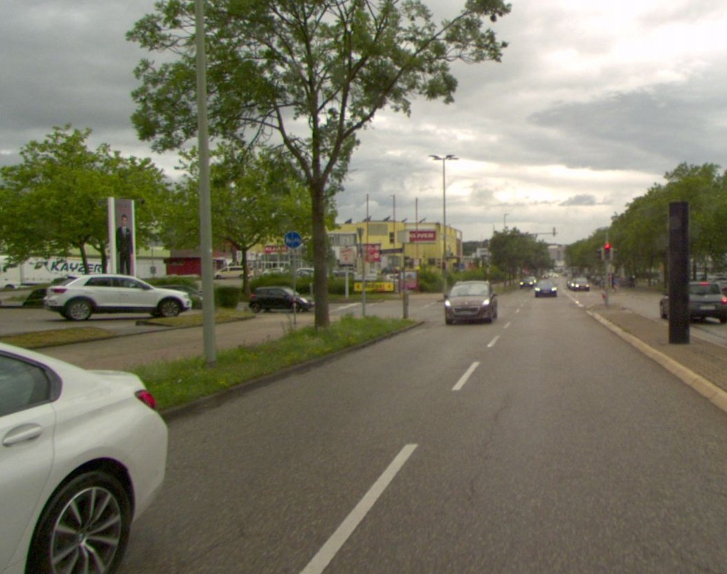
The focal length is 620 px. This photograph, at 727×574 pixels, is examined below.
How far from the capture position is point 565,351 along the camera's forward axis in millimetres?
13452

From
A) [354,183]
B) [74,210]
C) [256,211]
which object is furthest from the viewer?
[256,211]

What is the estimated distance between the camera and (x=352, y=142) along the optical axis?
63.4 feet

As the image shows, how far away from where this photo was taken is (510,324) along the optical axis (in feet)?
73.6

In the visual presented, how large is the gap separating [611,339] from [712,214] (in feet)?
171

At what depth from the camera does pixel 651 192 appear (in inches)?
2534

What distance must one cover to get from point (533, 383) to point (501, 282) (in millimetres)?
63999

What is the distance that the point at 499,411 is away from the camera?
25.2ft

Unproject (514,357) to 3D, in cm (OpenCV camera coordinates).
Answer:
(327, 152, 1284)

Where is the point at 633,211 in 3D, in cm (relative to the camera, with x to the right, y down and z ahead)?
(3420, -968, 7283)

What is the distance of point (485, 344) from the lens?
16064mm

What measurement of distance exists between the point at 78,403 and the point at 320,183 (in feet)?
40.8

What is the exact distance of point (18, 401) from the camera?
3.56 metres

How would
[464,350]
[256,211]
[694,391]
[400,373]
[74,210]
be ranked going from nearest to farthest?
[694,391]
[400,373]
[464,350]
[74,210]
[256,211]

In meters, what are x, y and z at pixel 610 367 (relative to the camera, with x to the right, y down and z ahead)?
(4.52, 1.49, 10.62)

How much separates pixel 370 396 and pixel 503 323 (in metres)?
14.8

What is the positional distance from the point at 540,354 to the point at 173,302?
49.9 feet

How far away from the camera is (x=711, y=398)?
6.91 metres

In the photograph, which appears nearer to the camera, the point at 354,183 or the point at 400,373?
the point at 400,373

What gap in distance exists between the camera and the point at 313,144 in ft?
52.6

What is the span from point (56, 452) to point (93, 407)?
0.47 meters

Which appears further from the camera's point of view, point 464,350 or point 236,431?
point 464,350

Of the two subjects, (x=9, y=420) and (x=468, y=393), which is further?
(x=468, y=393)
